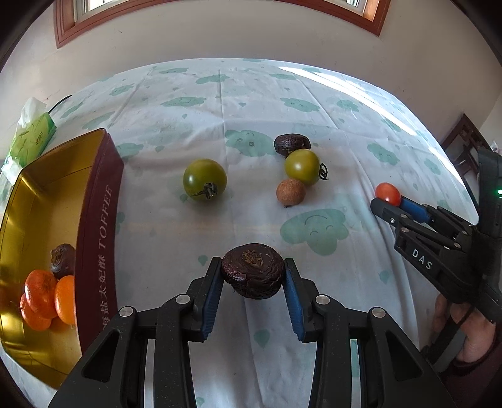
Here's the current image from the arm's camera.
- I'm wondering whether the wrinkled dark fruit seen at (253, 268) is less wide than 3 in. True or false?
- True
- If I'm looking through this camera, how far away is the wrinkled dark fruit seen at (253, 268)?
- The distance between the lens and the wrinkled dark fruit seen at (253, 268) is 10.3 cm.
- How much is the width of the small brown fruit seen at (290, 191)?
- The small brown fruit seen at (290, 191) is roughly 2.6 cm across.
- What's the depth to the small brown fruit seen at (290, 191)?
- The depth of the small brown fruit seen at (290, 191) is 15.8 cm.
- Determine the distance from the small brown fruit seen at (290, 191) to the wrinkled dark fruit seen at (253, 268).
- Between the small brown fruit seen at (290, 191) and the wrinkled dark fruit seen at (253, 268), the distance is 7.9 cm.
